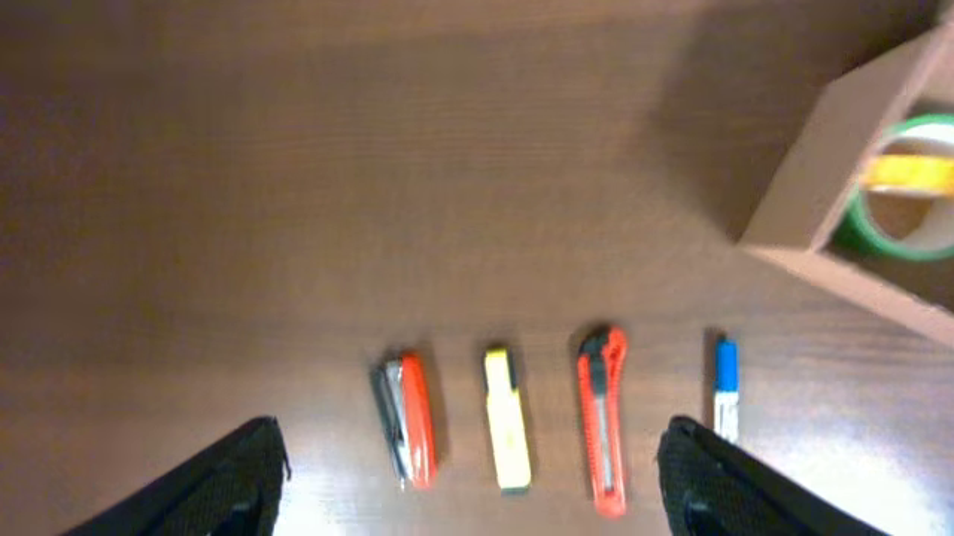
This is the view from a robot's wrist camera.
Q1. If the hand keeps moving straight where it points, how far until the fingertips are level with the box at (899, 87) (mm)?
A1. 207

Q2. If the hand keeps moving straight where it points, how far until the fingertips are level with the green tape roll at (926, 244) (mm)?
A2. 223

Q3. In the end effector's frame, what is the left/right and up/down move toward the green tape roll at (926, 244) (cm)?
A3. right 29.8, down 5.3

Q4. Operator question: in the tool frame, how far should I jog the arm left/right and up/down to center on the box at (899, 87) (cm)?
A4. right 22.9, up 4.7

